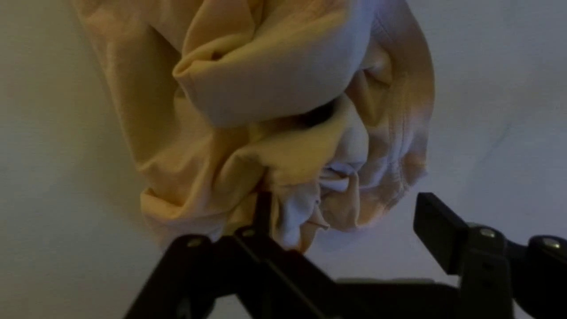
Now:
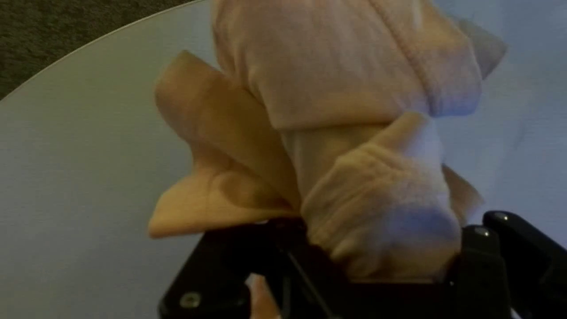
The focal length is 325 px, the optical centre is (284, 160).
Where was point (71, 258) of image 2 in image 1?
out of view
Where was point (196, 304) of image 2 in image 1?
on the gripper
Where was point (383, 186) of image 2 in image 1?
moved
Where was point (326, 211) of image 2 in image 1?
moved
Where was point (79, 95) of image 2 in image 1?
out of view
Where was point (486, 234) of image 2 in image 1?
on the gripper
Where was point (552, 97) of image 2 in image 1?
[543, 85]
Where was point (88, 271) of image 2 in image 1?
out of view
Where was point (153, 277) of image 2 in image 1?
[66, 265]
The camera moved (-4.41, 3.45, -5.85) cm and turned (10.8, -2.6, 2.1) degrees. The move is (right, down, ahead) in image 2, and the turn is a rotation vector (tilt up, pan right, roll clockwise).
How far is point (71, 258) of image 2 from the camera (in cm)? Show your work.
Same point in image 1: out of view, so can't triangulate
Depth: about 35.5 cm
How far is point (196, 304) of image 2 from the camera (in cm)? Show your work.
Same point in image 1: it moves with the camera, so can't triangulate
Depth: about 8.5 cm
